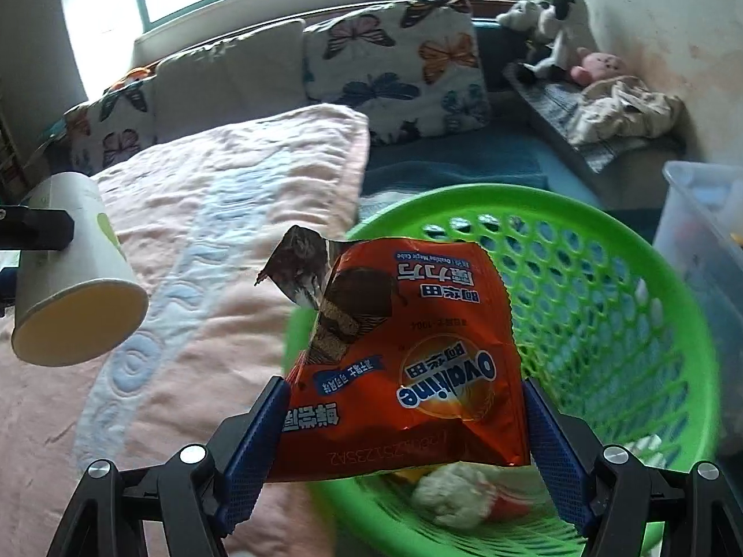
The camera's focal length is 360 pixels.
[request] Could you tell me the width of the crinkly orange wrapper? Round it.
[reply] Roughly 7 centimeters
[request] need distance the green lattice basket @ (684, 367) to the crinkly orange wrapper @ (401, 367)
Round it.
[reply] Roughly 21 centimeters
[request] So how far away from us is the crinkly orange wrapper in this picture? Round it.
[reply] Roughly 10 centimeters
[request] the depth at the green lattice basket? Round it.
[reply] Roughly 18 centimeters
